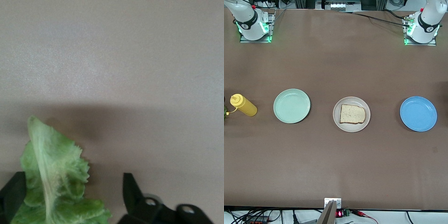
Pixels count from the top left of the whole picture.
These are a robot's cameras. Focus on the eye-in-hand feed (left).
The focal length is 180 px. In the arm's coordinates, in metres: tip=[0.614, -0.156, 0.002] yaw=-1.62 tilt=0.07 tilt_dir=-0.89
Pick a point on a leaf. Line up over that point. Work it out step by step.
Leaf: pixel (56, 186)
Going straight down, the gripper lands at: (75, 178)
Offset right in the image: about -0.016 m
Offset up in the image: about 0.000 m
Image right, in the arm's axes = (cos(yaw), sin(yaw)) = (cos(-1.62), sin(-1.62)) = (-0.049, -0.999)
Image up, in the arm's axes = (-sin(yaw), cos(yaw)) = (0.999, -0.049)
Move = offset right * image right + offset up * image up = -0.016 * (-0.049, -0.999) + 0.000 * (0.999, -0.049) = (0.001, 0.016) m
Target = tip + move = (0.614, -0.156) + (0.001, 0.016) = (0.615, -0.140) m
Length of the move = sqrt(0.001^2 + 0.016^2) = 0.016 m
Lined up to begin with (within 0.02 m)? 0.016 < 0.02, so yes
